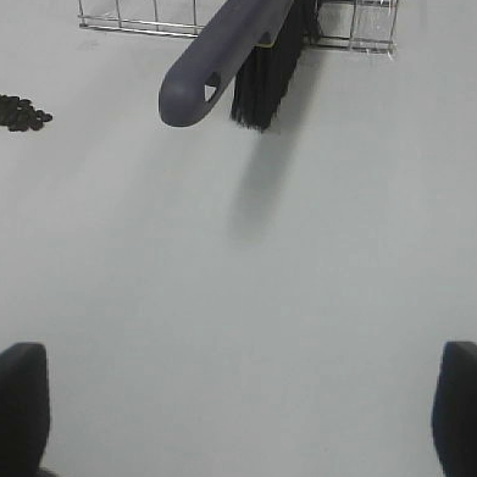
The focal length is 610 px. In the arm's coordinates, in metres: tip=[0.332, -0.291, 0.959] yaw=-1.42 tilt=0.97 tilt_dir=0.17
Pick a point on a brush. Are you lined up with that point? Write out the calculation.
Brush: at (248, 35)
Where the gripper would land, going straight down: below the image
Offset right in the image: about 0.006 m
Offset up in the image: about 0.285 m
Image right, in the arm's axes = (cos(yaw), sin(yaw)) = (cos(-1.42), sin(-1.42)) = (0.150, -0.989)
Image up, in the arm's axes = (-sin(yaw), cos(yaw)) = (0.989, 0.150)
Move = offset right * image right + offset up * image up = 0.006 * (0.150, -0.989) + 0.285 * (0.989, 0.150) = (0.283, 0.037) m
New position = tip + move = (0.332, -0.291) + (0.283, 0.037) = (0.615, -0.254) m
Distance to move = sqrt(0.283^2 + 0.037^2) = 0.285 m
Lined up (within 0.02 m)? 0.285 >= 0.02, so no
